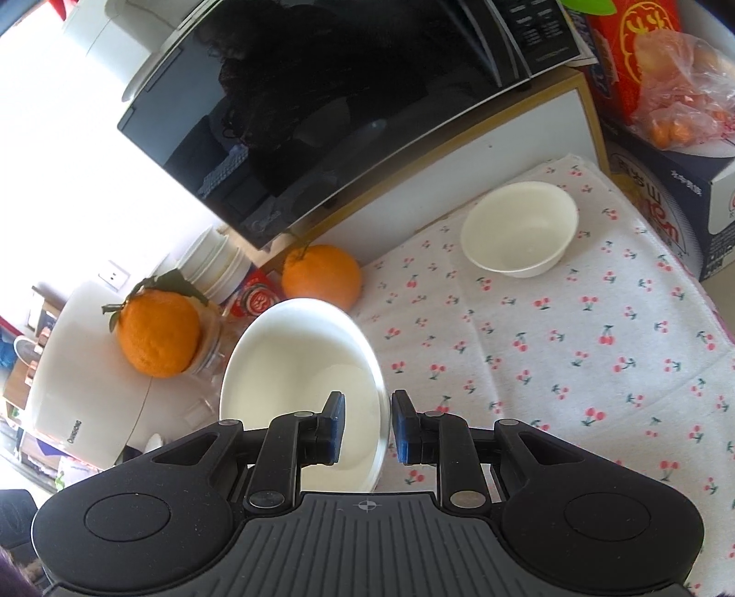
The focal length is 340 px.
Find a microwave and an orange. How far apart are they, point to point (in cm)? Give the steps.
Microwave: pixel (266, 106), depth: about 27.8 cm
Orange: pixel (322, 272), depth: about 38.6 cm
Offset in the image plane: about 16.1 cm
Depth offset = 38.6 - 27.8 = 10.8 cm
Straight-line distance = sqrt(offset in the image plane^2 + depth offset^2) = sqrt(16.1^2 + 10.8^2) = 19.4 cm
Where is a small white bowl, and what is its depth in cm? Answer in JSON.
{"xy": [522, 227], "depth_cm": 32.8}
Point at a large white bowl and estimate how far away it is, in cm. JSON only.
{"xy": [302, 351], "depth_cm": 17.6}
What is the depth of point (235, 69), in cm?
24.3
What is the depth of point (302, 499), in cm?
5.9
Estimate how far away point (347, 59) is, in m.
0.254
